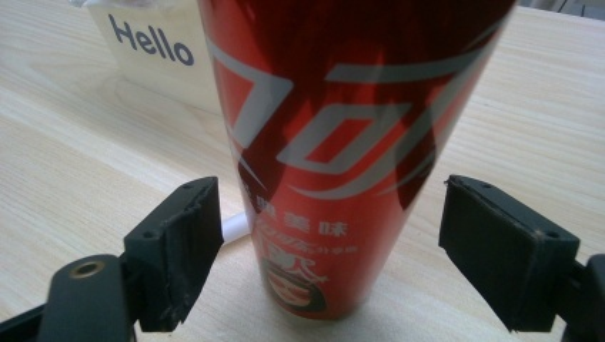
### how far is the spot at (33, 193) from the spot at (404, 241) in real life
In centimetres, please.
21.4

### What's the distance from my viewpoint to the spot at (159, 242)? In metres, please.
0.063

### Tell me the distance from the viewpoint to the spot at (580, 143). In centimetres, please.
21.5

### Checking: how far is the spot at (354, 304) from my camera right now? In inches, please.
5.3

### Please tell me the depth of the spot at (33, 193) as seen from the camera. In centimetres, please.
18.0

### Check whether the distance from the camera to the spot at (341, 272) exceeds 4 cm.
yes

